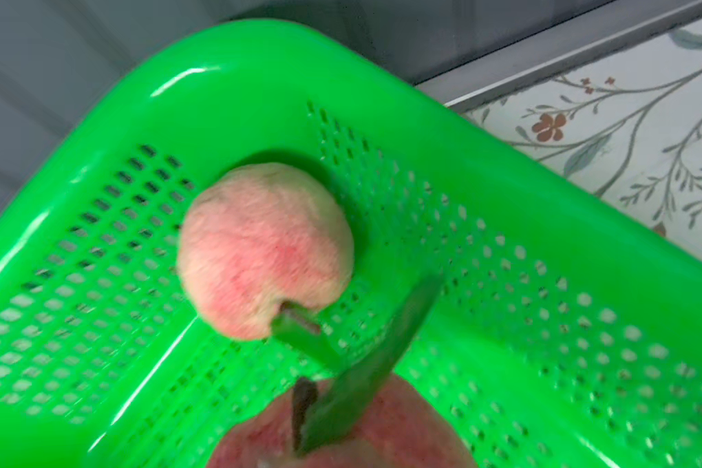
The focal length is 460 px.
Q1. Please tell me the depth of the peach at (265, 232) as seen from the camera.
A1. 16.8 centimetres

Q2. Please work out how wide the peach at (265, 232) is.
A2. 6.8 centimetres

